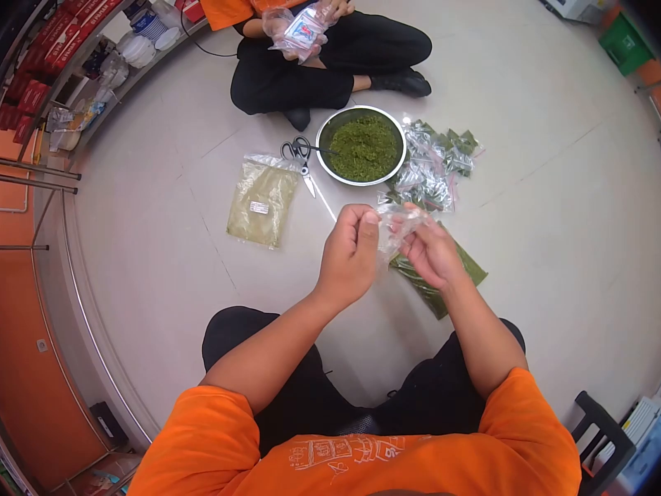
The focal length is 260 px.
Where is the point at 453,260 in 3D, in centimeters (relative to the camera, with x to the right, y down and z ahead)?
(19.7, 1.8, 37.7)

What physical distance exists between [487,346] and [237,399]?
1.237ft

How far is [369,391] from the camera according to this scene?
0.660 meters

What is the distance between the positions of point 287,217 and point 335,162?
20.3 centimetres

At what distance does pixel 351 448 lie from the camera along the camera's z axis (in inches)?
9.13

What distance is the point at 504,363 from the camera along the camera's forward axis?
0.301 m

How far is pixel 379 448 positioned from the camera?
24.7 cm

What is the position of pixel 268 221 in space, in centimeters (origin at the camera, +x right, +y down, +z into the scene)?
(-17.0, -7.3, 68.8)

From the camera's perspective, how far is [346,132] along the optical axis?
0.642 meters

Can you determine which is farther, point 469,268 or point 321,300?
point 469,268

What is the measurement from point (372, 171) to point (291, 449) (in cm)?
63.1

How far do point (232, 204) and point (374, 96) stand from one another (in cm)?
55.2

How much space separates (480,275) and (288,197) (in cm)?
56.8

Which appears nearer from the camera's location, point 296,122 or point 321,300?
point 321,300

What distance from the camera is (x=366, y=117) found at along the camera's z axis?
0.643m

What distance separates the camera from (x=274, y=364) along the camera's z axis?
0.289 meters

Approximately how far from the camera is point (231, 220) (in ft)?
2.365

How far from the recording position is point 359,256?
0.937ft

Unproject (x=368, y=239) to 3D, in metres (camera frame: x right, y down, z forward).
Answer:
(0.044, -0.010, 0.291)

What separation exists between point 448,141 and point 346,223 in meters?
0.541
